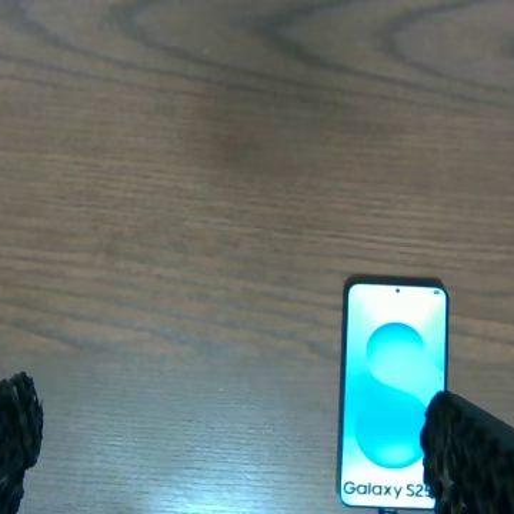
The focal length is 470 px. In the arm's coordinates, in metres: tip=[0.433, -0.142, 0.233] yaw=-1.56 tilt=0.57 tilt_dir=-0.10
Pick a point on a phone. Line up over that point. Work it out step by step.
Phone: at (394, 306)
Where the gripper would land: (207, 342)
Offset right in the image ≈ 0.133 m
Offset up in the image ≈ 0.027 m
Image right, in the arm's axes = (cos(yaw), sin(yaw)) = (cos(-1.56), sin(-1.56)) = (0.011, -1.000)
Image up, in the arm's axes = (-sin(yaw), cos(yaw)) = (1.000, 0.011)
Move = offset right × image right + offset up × image up = 0.133 × (0.011, -1.000) + 0.027 × (1.000, 0.011) = (0.028, -0.133) m
Target = tip + move = (0.433, -0.142) + (0.028, -0.133) = (0.461, -0.275) m
Distance to move = √(0.028² + (-0.133)²) = 0.136 m
Lined up before moving (within 0.02 m)? 0.136 ≥ 0.02, so no
